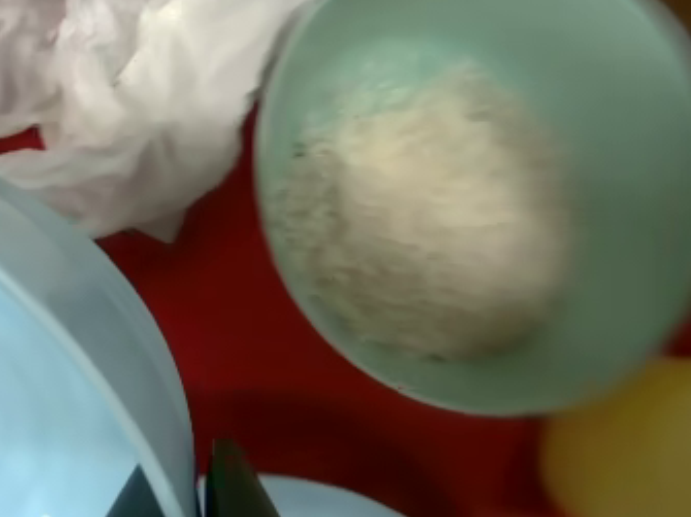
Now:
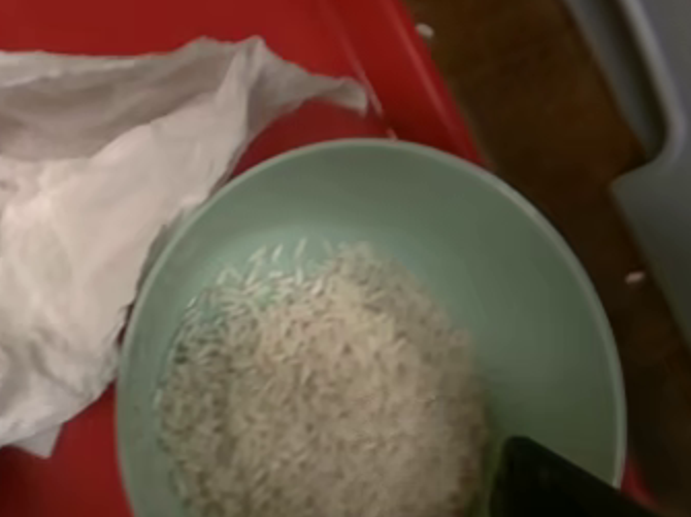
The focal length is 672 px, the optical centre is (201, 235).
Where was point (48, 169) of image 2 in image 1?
out of view
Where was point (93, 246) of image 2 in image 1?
[224, 36]
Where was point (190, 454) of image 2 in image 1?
[305, 232]
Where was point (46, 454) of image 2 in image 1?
[173, 239]
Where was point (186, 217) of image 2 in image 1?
[311, 1]
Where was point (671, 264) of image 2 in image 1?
out of view
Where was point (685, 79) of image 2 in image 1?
out of view
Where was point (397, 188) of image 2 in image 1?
out of view
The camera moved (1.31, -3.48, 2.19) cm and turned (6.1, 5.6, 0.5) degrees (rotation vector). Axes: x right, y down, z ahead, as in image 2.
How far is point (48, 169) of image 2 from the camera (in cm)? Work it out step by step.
Same point in image 1: out of view, so can't triangulate
Estimated depth ~ 16.5 cm
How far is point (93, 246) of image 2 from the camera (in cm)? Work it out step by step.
Same point in image 1: (224, 36)
Lens distortion: small
Without the rotation = (224, 36) rotated by (-6.1, -5.6, -0.5) degrees = (157, 112)
Parallax in y = 112 - 246 = -134 px
Pixels from centre = 112 - 235 = -123 px
Depth = (focal length * move down - pixels from centre * move ahead) / parallax = (672 * (-3.48) - (-123) * 2.19) / (-134) = (-2338.56 - (-269.37)) / (-134) = -2069.19 / (-134) = 15.4 cm
